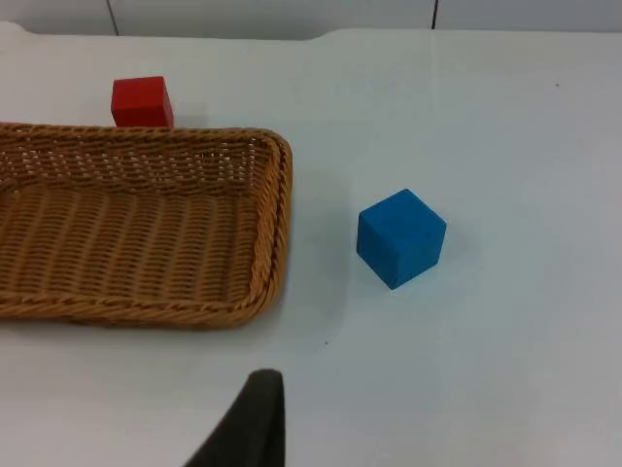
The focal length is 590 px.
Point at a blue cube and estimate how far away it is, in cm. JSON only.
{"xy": [399, 237], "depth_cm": 45.3}
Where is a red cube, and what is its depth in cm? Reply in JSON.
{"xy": [143, 100], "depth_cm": 57.0}
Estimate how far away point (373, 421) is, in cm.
41.2
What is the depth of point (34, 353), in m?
0.449
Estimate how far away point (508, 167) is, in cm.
57.1
